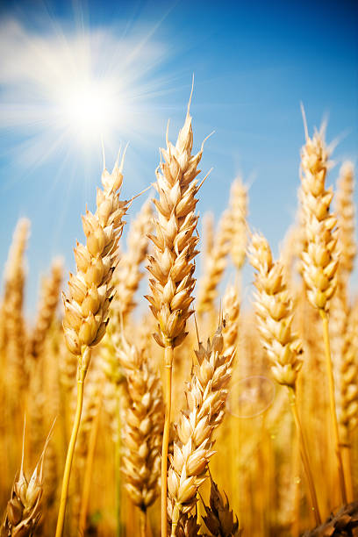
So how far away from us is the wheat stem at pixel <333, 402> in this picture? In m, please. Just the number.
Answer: 0.183
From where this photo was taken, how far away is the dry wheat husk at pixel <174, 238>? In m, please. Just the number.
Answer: 0.150
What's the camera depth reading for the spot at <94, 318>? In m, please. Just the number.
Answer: 0.146
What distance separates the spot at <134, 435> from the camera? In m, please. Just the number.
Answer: 0.190
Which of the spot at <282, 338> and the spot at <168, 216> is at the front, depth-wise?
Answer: spot at <168, 216>
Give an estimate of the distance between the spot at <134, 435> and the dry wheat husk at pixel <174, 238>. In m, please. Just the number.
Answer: 0.096
